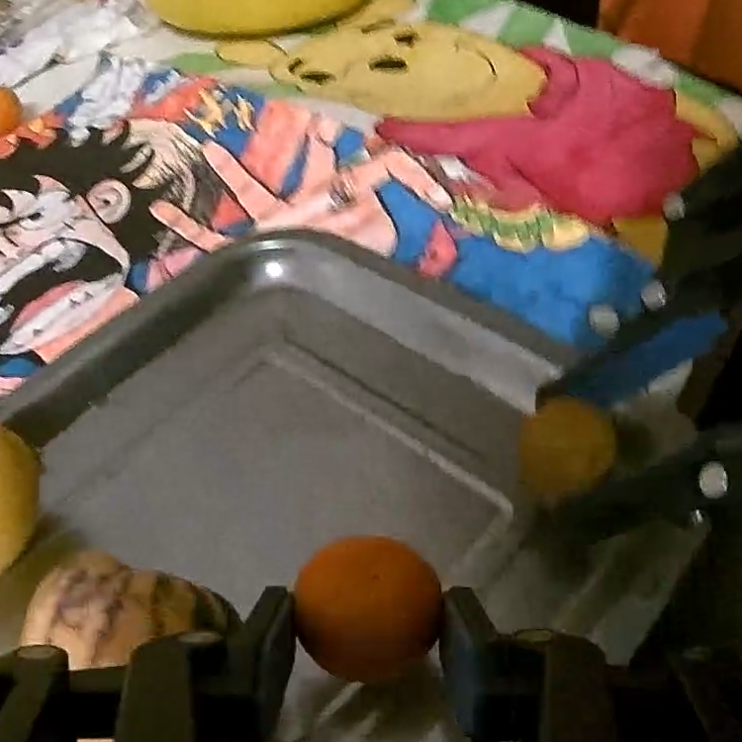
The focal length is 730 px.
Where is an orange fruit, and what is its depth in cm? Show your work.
Location: (368, 602)
Edges: (367, 537), (367, 682)
Size in the image = 682 - 537 = 145 px
True size ≈ 3.1 cm
Depth = focal length × true size / size in the image = 730 × 3.1 / 145 = 15.6 cm
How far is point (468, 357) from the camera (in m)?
0.24
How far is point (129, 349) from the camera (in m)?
0.25
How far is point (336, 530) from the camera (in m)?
0.21
